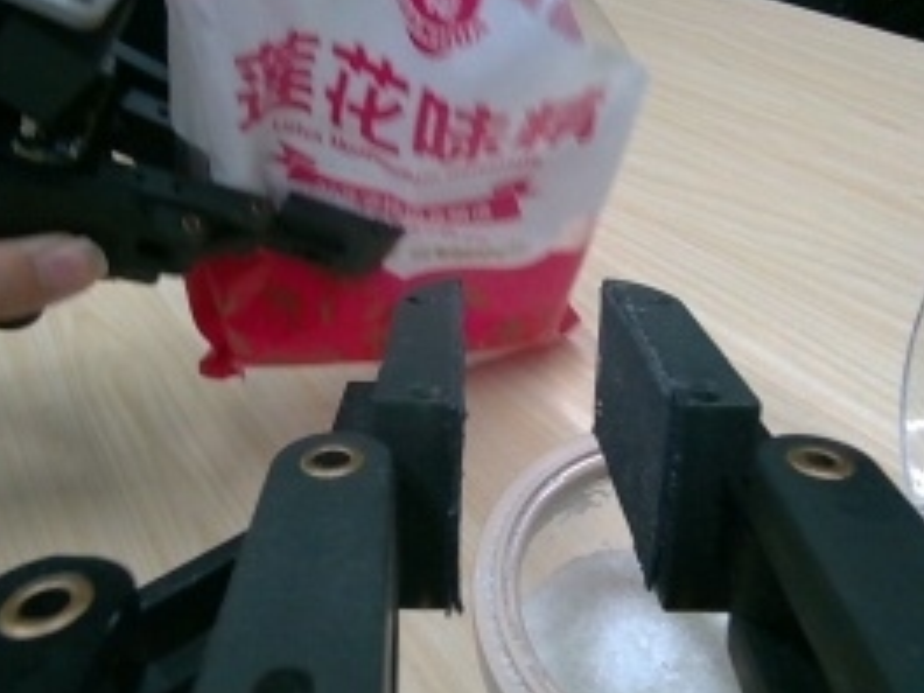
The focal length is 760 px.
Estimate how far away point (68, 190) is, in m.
0.188
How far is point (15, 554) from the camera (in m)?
0.275
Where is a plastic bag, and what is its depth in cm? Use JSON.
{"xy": [393, 89], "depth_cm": 20.0}
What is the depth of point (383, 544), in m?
0.060
